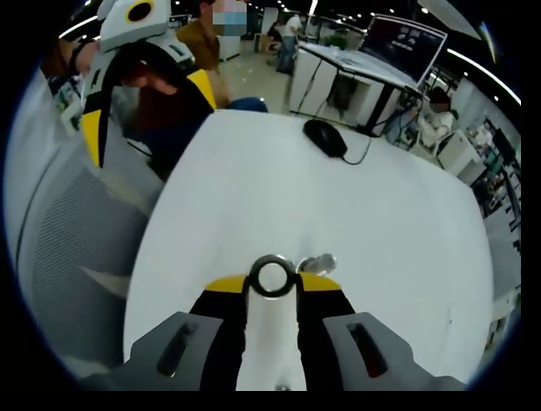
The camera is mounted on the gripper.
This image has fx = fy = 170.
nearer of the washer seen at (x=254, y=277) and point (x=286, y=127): the washer seen at (x=254, y=277)
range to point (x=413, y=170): 34.3 centimeters
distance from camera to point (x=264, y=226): 22.9 centimeters
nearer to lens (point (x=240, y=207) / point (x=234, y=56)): point (x=240, y=207)
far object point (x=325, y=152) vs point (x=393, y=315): point (x=325, y=152)
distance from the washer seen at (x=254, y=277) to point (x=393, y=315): 22.8 centimeters
